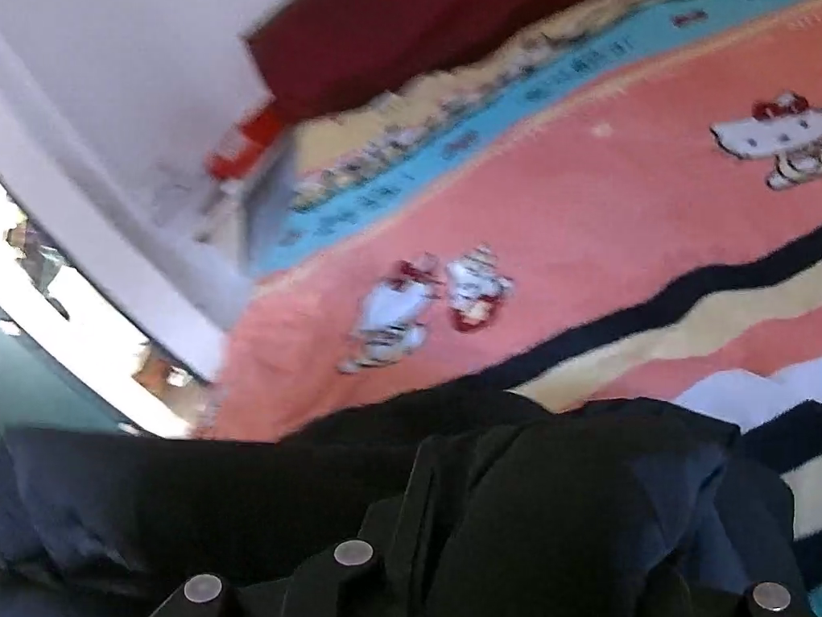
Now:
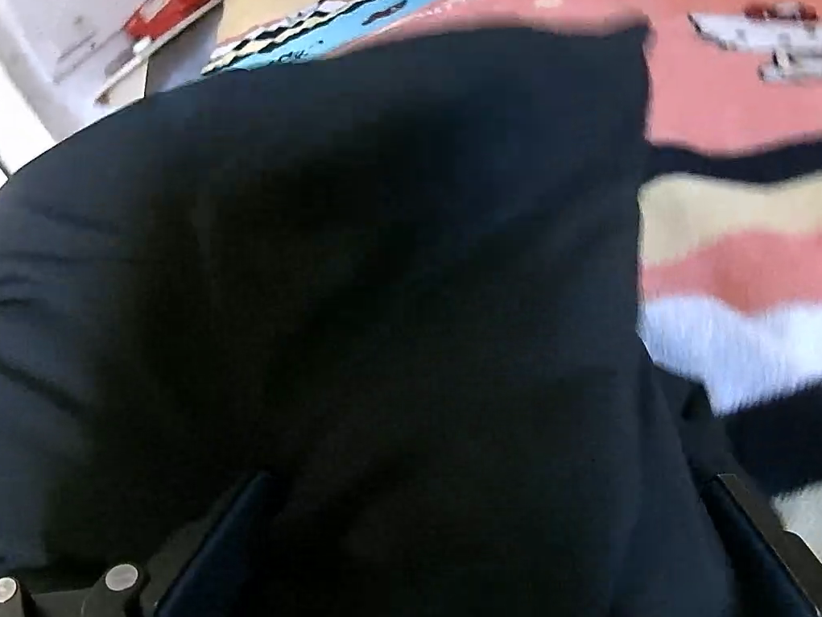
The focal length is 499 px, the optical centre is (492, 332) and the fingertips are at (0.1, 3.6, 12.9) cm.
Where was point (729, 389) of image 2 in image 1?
[754, 420]
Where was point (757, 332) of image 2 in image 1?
[769, 384]
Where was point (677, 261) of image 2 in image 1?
[718, 351]
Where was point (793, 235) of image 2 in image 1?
[791, 317]
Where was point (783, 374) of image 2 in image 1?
[784, 406]
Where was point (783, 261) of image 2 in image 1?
[785, 336]
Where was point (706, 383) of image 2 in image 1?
[739, 424]
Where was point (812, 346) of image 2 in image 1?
[802, 386]
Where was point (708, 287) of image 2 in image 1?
[737, 363]
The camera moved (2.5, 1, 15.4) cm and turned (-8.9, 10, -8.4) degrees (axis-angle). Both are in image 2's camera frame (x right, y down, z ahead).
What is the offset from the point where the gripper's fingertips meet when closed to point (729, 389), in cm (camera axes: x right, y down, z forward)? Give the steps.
In image 1: (754, 420)
Lens distortion: too large to triangulate
Estimated depth ≈ 16.7 cm
Right of the camera ≈ 8.7 cm
Down from the camera ≈ 2.1 cm
From the fingertips = (right, down, depth) - fingertips = (8.7, 2.1, 16.7) - (0.1, 3.6, 12.9) = (8.6, -1.5, 3.8) cm
Would the fingertips close on that exact spot? no
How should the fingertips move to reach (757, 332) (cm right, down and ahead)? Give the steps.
In image 1: (769, 384)
Lens distortion: too large to triangulate
Estimated depth ≈ 17.6 cm
Right of the camera ≈ 10.4 cm
Down from the camera ≈ 0.0 cm
From the fingertips = (right, down, depth) - fingertips = (10.4, 0.0, 17.6) - (0.1, 3.6, 12.9) = (10.3, -3.6, 4.7) cm
Would the fingertips close on that exact spot? no
